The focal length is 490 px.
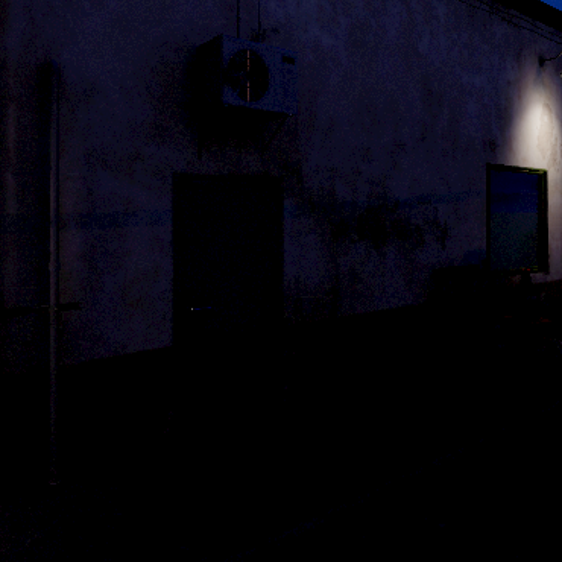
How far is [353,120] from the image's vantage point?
506 cm

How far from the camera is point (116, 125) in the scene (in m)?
3.45

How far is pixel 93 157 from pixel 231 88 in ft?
3.85

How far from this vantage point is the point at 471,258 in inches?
265

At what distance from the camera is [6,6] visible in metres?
2.86

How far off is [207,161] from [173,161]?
32 cm

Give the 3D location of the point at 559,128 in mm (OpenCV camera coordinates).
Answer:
(4475, -2527, 8077)

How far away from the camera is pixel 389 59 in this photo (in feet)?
17.5

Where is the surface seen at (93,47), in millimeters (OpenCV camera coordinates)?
(-1378, -1718, 3254)

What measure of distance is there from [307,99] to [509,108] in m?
3.92

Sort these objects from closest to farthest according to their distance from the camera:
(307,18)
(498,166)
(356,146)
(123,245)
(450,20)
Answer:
(123,245) < (307,18) < (356,146) < (450,20) < (498,166)

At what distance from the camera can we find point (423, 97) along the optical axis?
5.77m

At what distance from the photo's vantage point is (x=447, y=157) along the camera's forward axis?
6187 mm

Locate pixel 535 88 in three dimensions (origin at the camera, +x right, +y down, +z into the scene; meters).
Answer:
(3.85, -2.97, 7.48)

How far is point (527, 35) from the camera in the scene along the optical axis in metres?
7.22

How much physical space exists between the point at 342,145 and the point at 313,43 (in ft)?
3.48

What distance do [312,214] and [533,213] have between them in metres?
4.68

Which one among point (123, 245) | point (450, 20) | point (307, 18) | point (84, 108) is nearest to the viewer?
point (84, 108)

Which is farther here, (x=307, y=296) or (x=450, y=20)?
(x=450, y=20)

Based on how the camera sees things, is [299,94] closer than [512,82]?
Yes

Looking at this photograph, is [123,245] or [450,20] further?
[450,20]

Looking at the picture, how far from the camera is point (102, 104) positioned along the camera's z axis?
3357mm

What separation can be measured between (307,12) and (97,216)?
114 inches
